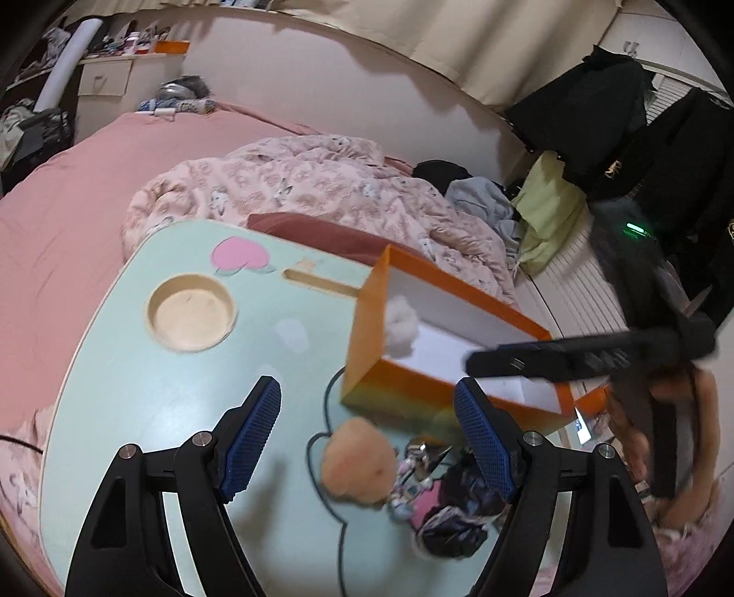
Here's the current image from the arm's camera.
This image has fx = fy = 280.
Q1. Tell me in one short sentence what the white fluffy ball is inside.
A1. The white fluffy ball is inside the open orange-sided box.

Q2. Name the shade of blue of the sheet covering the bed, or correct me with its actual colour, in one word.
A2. Pink

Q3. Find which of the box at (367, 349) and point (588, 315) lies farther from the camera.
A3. Point (588, 315).

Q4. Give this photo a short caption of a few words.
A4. Grippers over a cluttered bedroom table

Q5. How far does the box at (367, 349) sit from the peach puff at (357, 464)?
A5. Roughly 79 mm.

